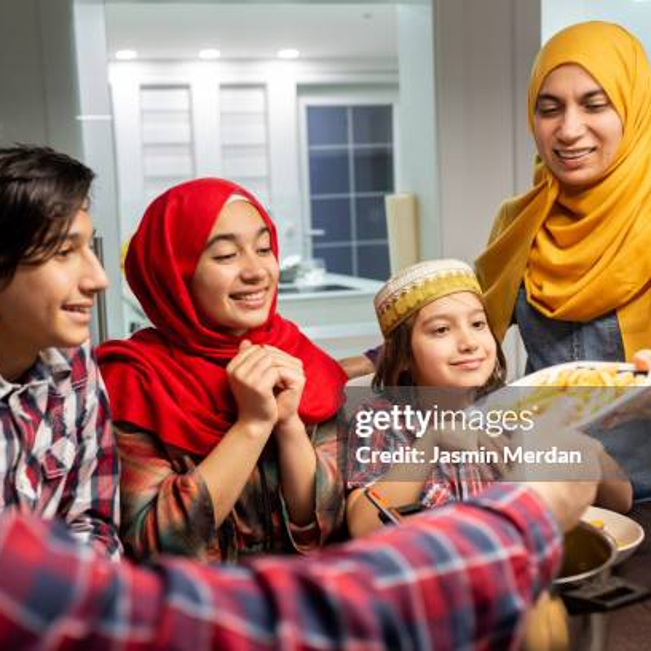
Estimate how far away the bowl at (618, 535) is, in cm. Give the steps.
Endpoints: (590, 506), (629, 556)
Real size ≈ 8.5 cm
Apparent size = √((629 − 590)² + (556 − 506)²) = 63 px
Focal length ≈ 810 px
Depth = focal length × real size ÷ apparent size = 810 × 8.5 ÷ 63 = 109.3 cm
